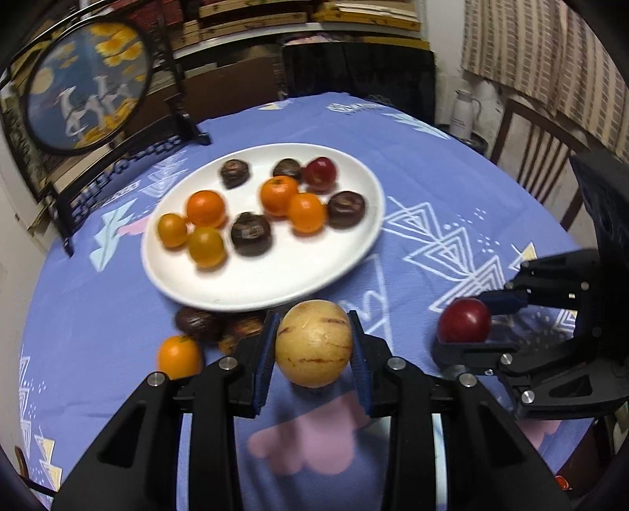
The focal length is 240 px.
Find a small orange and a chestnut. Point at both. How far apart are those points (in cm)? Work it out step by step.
Small orange: at (306, 212), depth ≈ 21.1 cm
Chestnut: at (252, 238), depth ≈ 20.6 cm
Offset across the image ≈ 5.3 cm
Depth offset = 21.1 - 20.6 = 0.5 cm
Total distance = √(offset across the image² + depth offset²) = √(5.3² + 0.5²) = 5.3 cm
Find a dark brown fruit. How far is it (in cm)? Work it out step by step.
Position in the image: (346, 206)
Edges: (327, 210), (365, 207)
Size in pixels = √((365 - 327)² + (210 - 207)²) = 38 px
Real size ≈ 3.6 cm
Depth = focal length · real size / size in pixels = 240 · 3.6 / 38 = 22.7 cm
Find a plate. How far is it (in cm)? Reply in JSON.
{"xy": [298, 267], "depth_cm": 20.8}
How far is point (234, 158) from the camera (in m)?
0.298
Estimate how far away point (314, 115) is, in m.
0.467
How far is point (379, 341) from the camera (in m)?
0.093
